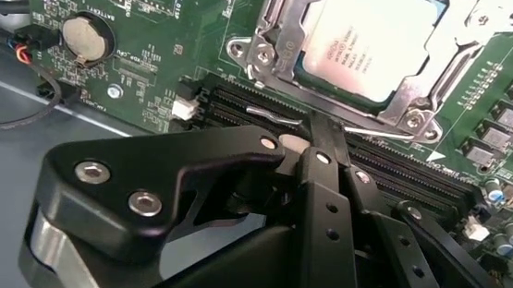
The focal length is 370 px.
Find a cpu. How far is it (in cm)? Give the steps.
Pixel: (374, 34)
Edges: (320, 14), (424, 61)
Apparent size = √((424 − 320)² + (61 − 14)²) = 114 px
Actual size ≈ 4.4 cm
Depth = focal length × actual size ÷ apparent size = 370 × 4.4 ÷ 114 = 14.3 cm
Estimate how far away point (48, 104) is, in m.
0.171
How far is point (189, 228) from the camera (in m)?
0.096
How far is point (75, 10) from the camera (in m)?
0.164
